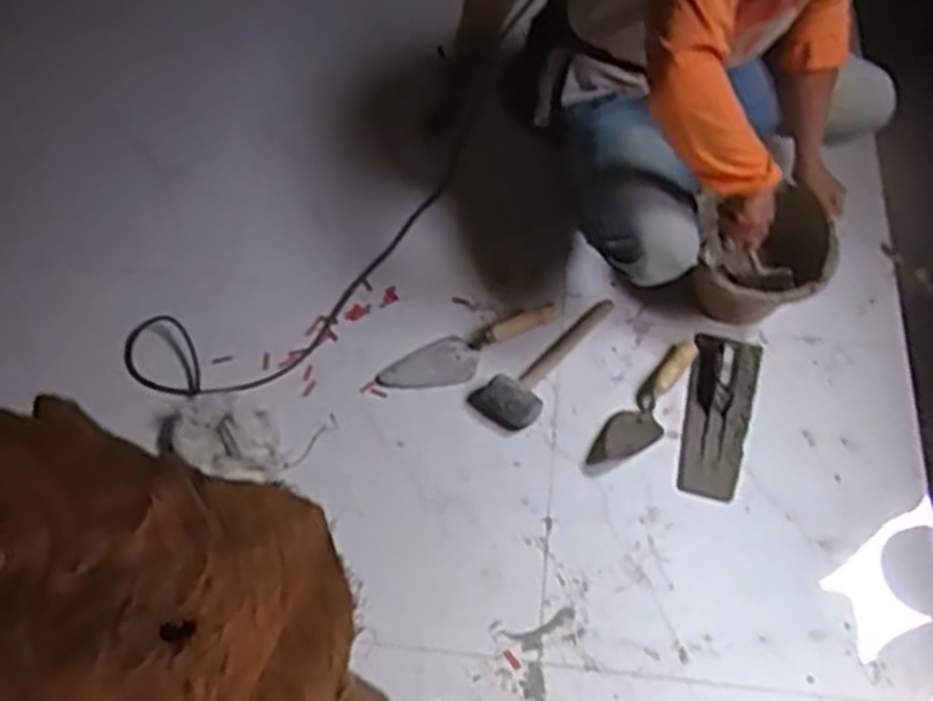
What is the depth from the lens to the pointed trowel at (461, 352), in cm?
155.2
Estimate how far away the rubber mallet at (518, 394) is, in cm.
154.1
